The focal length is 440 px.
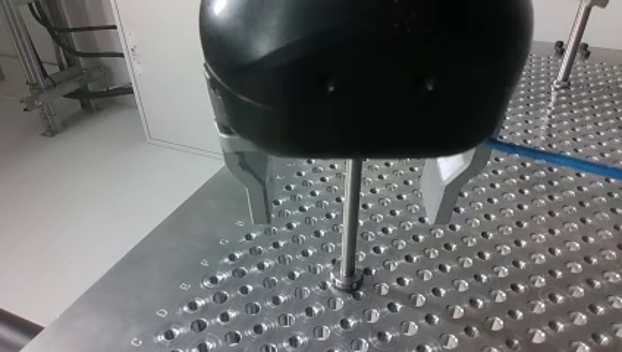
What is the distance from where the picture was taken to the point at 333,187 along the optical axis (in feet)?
1.092

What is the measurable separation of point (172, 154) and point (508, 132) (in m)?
1.435

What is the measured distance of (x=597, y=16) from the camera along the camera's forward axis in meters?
0.926

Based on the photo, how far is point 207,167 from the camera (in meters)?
1.575

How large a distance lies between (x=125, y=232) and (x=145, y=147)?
483mm

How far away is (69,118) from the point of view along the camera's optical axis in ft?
6.195

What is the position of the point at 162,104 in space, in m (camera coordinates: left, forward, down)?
(0.548, 1.590, -0.302)

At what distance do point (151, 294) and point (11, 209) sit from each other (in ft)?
4.730

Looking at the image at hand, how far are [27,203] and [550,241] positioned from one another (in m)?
1.568

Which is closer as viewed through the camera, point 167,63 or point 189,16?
point 189,16

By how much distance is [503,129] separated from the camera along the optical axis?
404 mm

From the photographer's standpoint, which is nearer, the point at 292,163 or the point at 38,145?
the point at 292,163

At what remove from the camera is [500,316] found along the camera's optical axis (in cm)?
23.6

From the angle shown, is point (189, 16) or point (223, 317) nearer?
point (223, 317)

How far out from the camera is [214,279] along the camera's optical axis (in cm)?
25.8

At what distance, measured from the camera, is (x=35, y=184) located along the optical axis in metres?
1.511

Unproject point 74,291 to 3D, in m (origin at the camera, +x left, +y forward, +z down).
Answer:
(0.614, 1.136, 0.257)

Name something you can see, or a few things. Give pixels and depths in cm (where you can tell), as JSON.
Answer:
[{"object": "cable", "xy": [550, 157]}, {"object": "thin post", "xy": [352, 226], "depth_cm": 23.2}]
